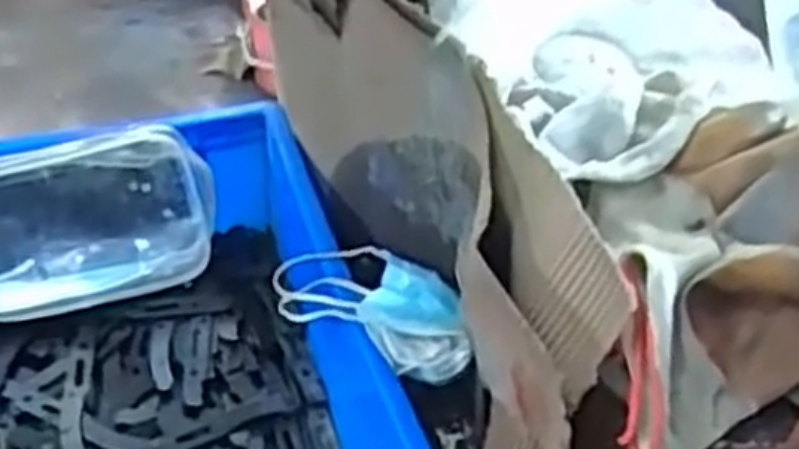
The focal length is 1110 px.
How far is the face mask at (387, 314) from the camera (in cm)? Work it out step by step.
Edges: (280, 264), (472, 359)
Physical size ~ 13.2 cm
Apparent size = sqrt((472 - 280)**2 + (359 - 264)**2) = 214 px
Depth = focal length * physical size / apparent size = 1110 * 13.2 / 214 = 68.5 cm
